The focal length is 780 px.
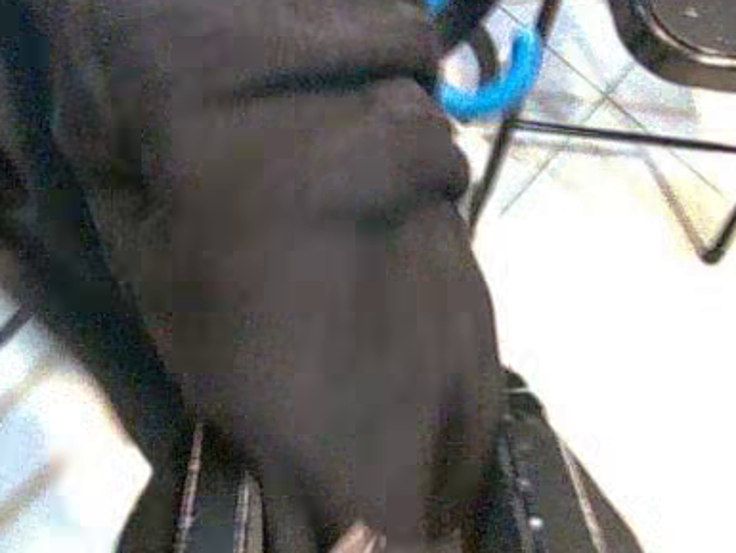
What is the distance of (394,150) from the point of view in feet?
0.29

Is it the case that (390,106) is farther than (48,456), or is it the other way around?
(48,456)

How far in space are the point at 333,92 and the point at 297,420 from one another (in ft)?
0.13

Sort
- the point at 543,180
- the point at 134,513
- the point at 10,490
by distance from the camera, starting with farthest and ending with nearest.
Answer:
the point at 543,180
the point at 10,490
the point at 134,513

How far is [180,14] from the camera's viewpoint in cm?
9.1

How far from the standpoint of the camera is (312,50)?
92 millimetres

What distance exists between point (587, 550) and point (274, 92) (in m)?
0.06

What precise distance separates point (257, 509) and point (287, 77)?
4.9cm

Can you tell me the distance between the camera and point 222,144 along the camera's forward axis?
8.6 centimetres

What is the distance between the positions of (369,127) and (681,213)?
1.23 meters

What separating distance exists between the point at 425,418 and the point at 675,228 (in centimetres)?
121.7

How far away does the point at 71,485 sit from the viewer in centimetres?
76.0

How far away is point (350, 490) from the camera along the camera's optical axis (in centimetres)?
8.1

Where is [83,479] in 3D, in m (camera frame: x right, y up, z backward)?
(-0.290, -0.207, -0.767)

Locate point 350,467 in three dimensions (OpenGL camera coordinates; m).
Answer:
(-0.002, -0.020, -0.081)

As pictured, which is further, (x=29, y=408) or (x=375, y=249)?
(x=29, y=408)

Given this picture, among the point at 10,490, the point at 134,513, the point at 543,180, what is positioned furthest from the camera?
the point at 543,180

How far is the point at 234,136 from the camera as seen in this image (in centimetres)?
8.6

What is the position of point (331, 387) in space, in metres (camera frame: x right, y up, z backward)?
(-0.004, -0.012, -0.082)

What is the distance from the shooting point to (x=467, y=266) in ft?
0.29

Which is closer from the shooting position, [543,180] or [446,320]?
[446,320]

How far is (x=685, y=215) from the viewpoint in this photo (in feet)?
4.02
